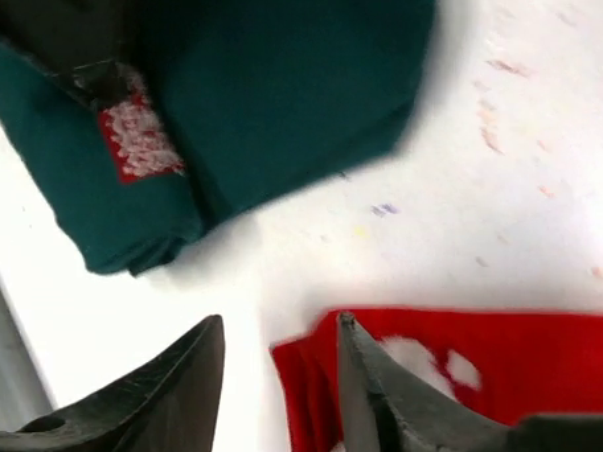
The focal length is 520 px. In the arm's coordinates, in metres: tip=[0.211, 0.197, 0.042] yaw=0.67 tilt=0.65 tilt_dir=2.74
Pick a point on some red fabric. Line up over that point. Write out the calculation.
Red fabric: at (542, 362)
Going straight down, the gripper lands at: (316, 288)
Error right in the image ~ 0.073 m
Error up in the image ~ -0.011 m
Image right, in the arm's axes = (cos(yaw), sin(yaw)) = (cos(0.67), sin(0.67)) = (0.784, 0.621)
Image up, in the arm's axes = (-sin(yaw), cos(yaw)) = (-0.621, 0.784)
Move = error right * image right + error up * image up = 0.073 * (0.784, 0.621) + (-0.011) * (-0.621, 0.784) = (0.064, 0.037) m
New position = tip + move = (0.211, 0.197) + (0.064, 0.037) = (0.275, 0.234) m
Length of the move = sqrt(0.064**2 + 0.037**2) = 0.074 m
Lined up before moving (within 0.02 m)? 0.074 >= 0.02, so no
